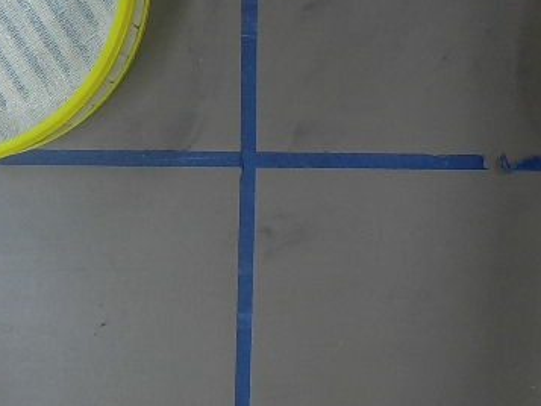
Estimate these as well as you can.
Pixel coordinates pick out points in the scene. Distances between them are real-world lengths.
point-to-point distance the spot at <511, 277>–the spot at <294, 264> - 5.8 in
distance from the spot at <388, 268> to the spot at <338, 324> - 2.0 in
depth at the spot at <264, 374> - 18.5 in
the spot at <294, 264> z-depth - 18.1 in
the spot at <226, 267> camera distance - 18.0 in
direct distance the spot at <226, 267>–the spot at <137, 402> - 4.3 in
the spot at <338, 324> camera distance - 18.4 in
